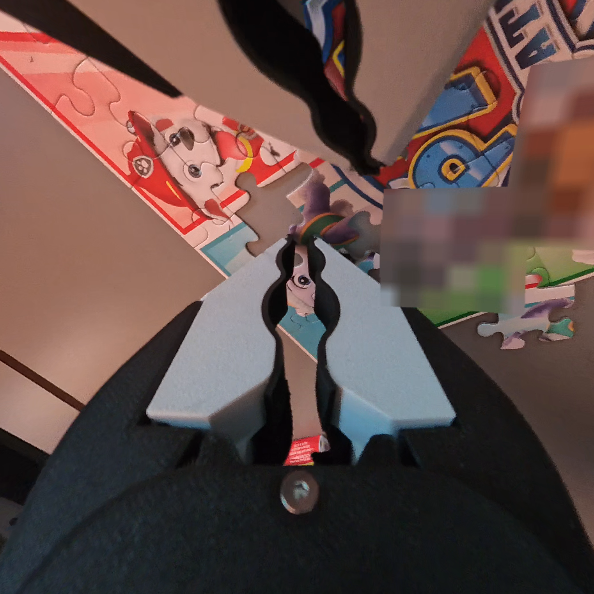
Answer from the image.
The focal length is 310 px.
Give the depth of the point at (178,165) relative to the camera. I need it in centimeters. roughly 13.6cm
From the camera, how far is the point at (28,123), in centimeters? roughly 13.4cm
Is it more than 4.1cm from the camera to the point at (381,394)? yes
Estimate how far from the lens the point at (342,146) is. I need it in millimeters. roughly 79mm
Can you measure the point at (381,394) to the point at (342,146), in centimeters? roughly 6.1cm
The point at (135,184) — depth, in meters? roughly 0.146m
